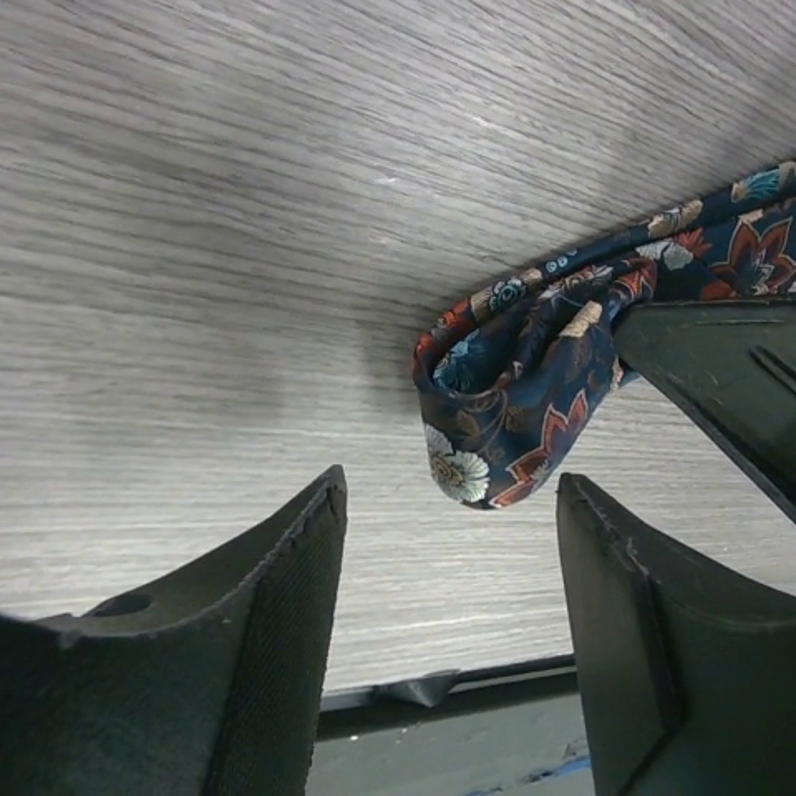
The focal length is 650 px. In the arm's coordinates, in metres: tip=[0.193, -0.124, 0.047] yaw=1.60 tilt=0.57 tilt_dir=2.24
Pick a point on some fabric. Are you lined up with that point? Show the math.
Fabric: at (513, 368)
Going straight down, the gripper lands at: (458, 481)
Gap right in the picture ≈ 0.017 m
Gap up in the picture ≈ 0.022 m
Picture right, in the arm's axes = (cos(yaw), sin(yaw)) = (cos(1.60), sin(1.60)) = (-0.029, 1.000)
Picture up, in the arm's axes = (-sin(yaw), cos(yaw)) = (-1.000, -0.029)
Move = gap right × picture right + gap up × picture up = 0.017 × (-0.029, 1.000) + 0.022 × (-1.000, -0.029) = (-0.022, 0.016) m
Target = tip + move = (0.193, -0.124) + (-0.022, 0.016) = (0.171, -0.108) m
Length of the move = √((-0.022)² + 0.016²) = 0.027 m
Lined up (within 0.02 m)? 0.027 ≥ 0.02, so no
